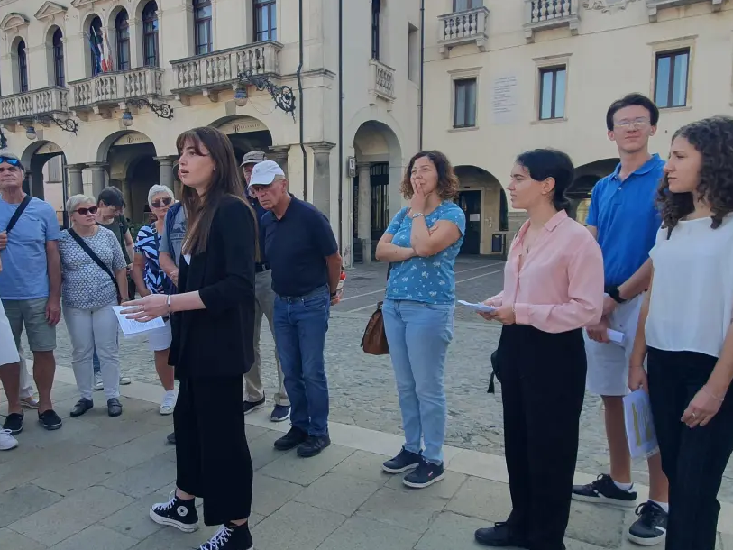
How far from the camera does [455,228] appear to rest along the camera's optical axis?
334 centimetres

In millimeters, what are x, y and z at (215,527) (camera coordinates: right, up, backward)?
(-796, -1300, -3002)

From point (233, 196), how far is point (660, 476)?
8.05 feet

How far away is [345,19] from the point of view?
1383cm

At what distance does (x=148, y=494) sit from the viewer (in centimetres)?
329

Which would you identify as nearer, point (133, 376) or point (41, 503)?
point (41, 503)

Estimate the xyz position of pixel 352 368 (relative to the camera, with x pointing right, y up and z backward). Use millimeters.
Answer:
(-181, -977, -6198)

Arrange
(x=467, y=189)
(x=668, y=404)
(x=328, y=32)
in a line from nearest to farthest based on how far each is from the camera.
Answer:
(x=668, y=404) < (x=328, y=32) < (x=467, y=189)

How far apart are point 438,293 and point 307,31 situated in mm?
11890

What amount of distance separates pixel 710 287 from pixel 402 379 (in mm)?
1806

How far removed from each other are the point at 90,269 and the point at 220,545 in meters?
2.73

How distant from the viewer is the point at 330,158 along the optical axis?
1431cm

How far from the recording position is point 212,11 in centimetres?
1481

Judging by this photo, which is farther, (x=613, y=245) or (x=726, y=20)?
(x=726, y=20)

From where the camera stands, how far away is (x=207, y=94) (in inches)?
595

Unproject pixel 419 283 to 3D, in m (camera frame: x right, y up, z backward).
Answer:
(0.29, -0.04, -3.37)

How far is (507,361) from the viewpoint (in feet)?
8.78

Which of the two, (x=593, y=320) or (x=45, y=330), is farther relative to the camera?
(x=45, y=330)

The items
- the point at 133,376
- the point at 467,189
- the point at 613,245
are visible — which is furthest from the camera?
the point at 467,189

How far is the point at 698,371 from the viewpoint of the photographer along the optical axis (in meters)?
2.22

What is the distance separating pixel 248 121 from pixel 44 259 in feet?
38.8

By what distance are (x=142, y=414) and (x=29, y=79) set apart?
1844 centimetres

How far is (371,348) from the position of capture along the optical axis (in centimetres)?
376
